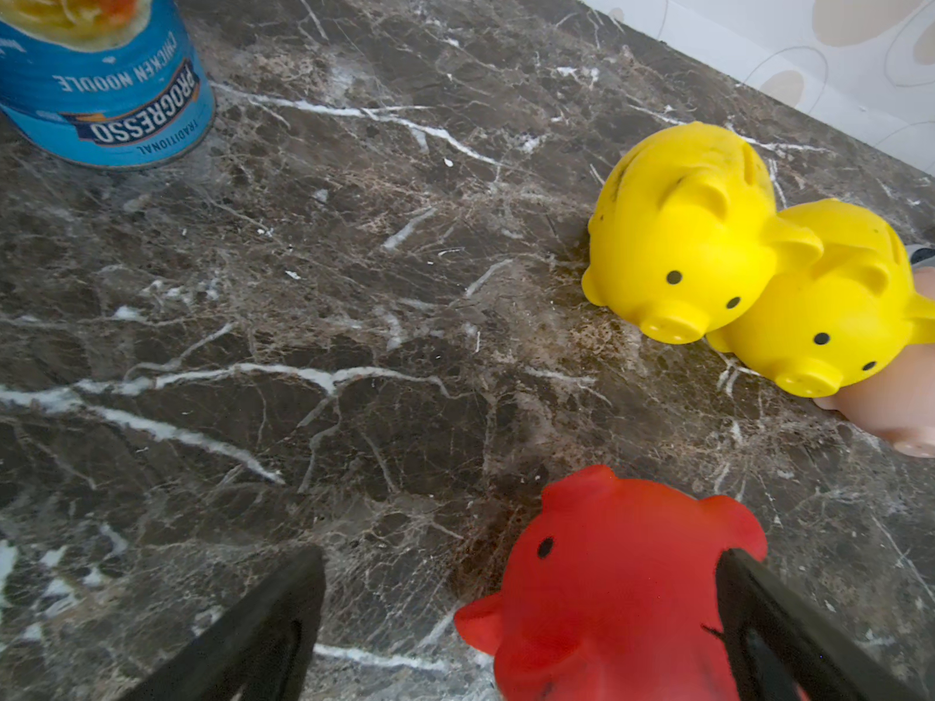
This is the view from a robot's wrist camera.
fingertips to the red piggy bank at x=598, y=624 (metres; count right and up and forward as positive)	[0.025, -0.037, 0.010]
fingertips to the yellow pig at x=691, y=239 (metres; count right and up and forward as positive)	[0.085, 0.047, 0.130]
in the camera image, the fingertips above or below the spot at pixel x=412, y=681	above
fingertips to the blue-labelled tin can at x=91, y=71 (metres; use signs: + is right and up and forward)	[-0.170, 0.110, 0.125]
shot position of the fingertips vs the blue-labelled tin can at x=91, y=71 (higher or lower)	lower
